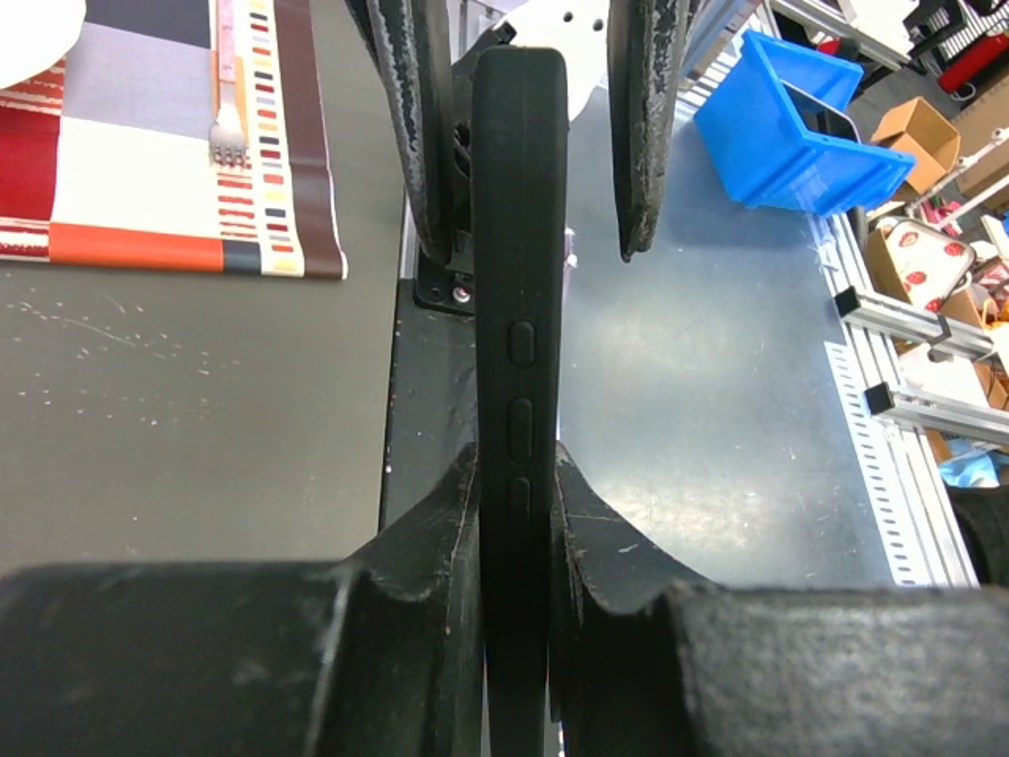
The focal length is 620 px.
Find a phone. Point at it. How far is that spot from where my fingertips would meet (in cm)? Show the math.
Where the fingertips would meet: at (516, 459), depth ≈ 14.9 cm
Phone: at (517, 284), depth ≈ 8.5 cm
Ahead = object depth - fingertip depth = 8.5 - 14.9 = -6.4 cm
Right of the fingertips ≈ 0.0 cm
Down from the fingertips ≈ -3.2 cm
Distance = √(ahead² + right² + down²) = √((-6.4)² + 0.0² + (-3.2)²) = 7.2 cm
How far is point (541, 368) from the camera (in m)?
0.090
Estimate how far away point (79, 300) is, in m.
0.360
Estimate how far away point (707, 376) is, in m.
0.564
